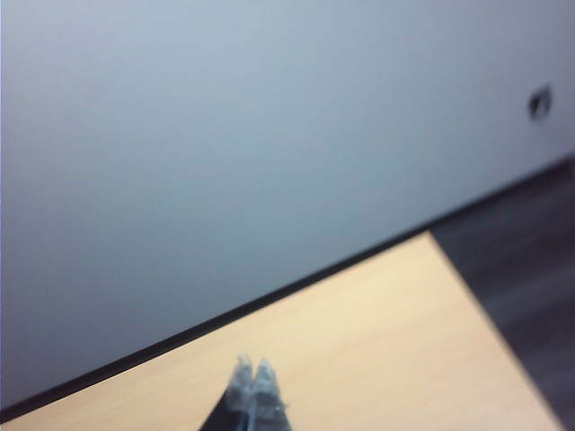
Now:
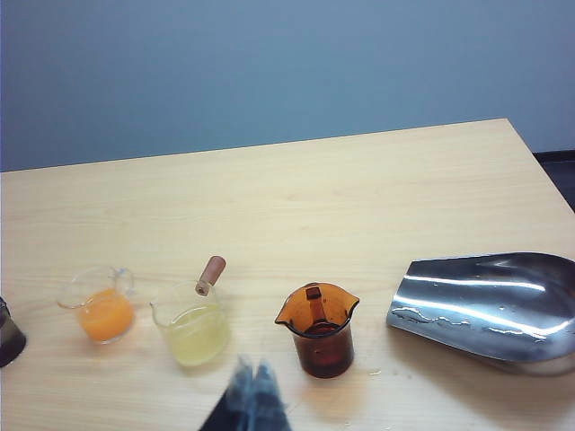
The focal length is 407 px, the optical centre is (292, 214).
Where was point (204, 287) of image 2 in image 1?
out of view
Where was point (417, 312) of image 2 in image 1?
out of view
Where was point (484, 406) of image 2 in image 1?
out of view
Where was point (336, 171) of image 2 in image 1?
[297, 335]
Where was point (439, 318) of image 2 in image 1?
out of view
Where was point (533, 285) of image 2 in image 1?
out of view
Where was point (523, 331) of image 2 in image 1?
out of view
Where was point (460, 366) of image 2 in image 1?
out of view
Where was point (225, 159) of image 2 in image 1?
[198, 349]
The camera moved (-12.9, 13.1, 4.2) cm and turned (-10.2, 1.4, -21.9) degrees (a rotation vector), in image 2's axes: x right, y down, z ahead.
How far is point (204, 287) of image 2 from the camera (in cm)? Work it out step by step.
Match in image 1: out of view, so can't triangulate
Depth ≈ 41.1 cm
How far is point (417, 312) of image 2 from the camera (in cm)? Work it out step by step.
Match in image 1: out of view, so can't triangulate
Depth ≈ 37.4 cm
